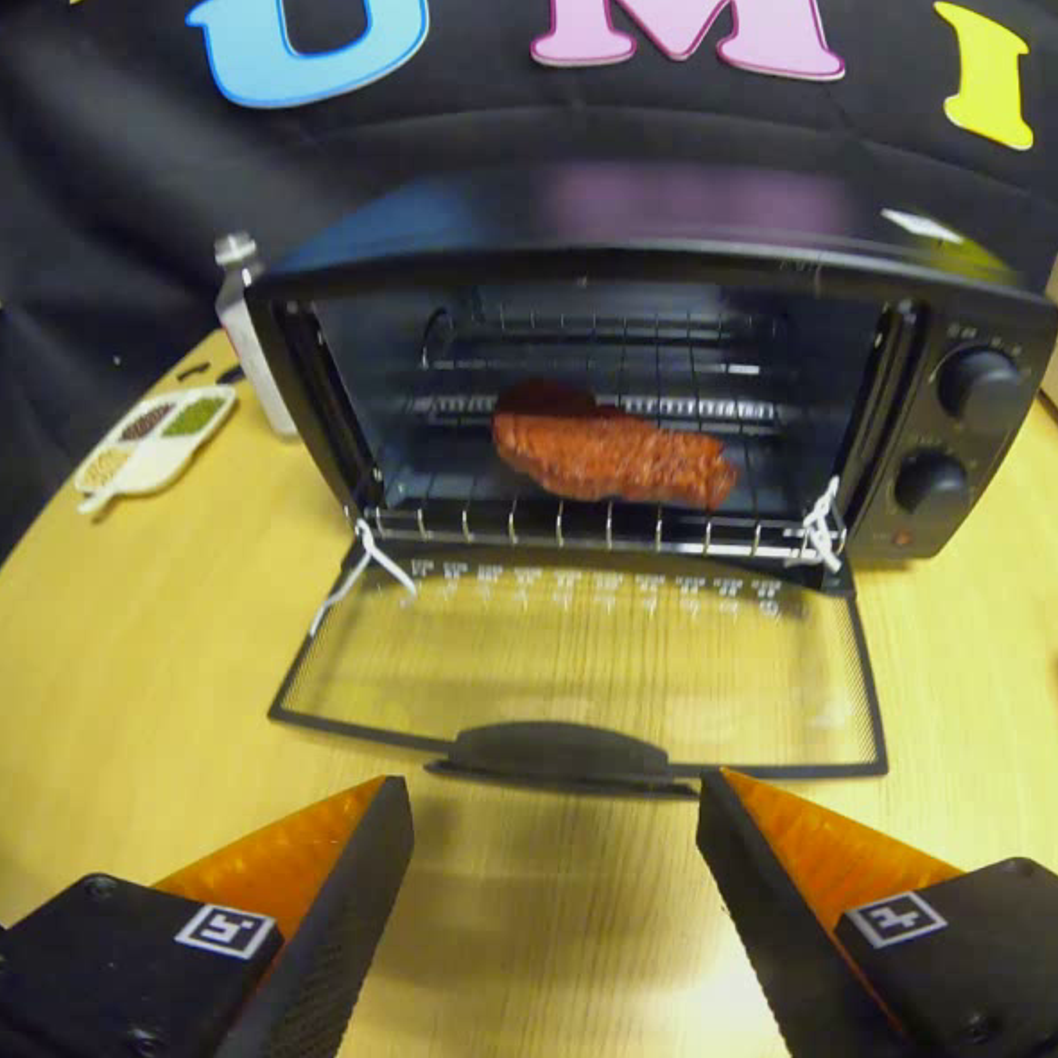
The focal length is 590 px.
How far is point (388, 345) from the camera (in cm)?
30.1
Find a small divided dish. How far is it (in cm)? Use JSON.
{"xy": [155, 443], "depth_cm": 45.4}
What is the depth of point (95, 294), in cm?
60.7
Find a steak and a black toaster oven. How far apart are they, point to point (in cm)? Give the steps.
Steak: pixel (612, 454), depth ≈ 23.6 cm
Black toaster oven: pixel (960, 422), depth ≈ 19.1 cm
Gap across the image ≈ 14.3 cm
Depth gap = 23.6 − 19.1 = 4.5 cm
Total distance = √(gap across the image² + depth gap²) = √(14.3² + 4.5²) = 15.0 cm
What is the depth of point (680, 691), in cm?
25.7
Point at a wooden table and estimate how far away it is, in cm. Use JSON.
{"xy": [97, 673], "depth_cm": 31.1}
